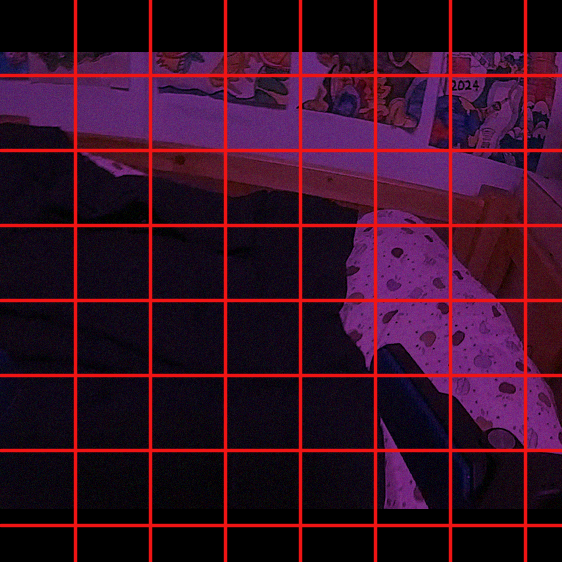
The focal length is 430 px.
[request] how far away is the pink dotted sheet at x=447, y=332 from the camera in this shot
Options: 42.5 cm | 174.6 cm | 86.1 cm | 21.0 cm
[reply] 42.5 cm
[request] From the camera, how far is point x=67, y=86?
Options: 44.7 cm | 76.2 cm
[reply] 76.2 cm
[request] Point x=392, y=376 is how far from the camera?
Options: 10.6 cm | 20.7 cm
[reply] 10.6 cm
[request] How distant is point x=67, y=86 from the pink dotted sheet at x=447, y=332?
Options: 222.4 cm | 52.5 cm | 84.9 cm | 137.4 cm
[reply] 84.9 cm
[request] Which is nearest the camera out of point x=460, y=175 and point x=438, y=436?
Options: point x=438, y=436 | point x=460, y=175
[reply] point x=438, y=436
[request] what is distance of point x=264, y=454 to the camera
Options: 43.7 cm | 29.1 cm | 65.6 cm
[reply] 29.1 cm
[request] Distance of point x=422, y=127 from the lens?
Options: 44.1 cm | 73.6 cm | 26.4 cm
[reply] 73.6 cm
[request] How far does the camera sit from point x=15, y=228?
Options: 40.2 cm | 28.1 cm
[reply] 40.2 cm
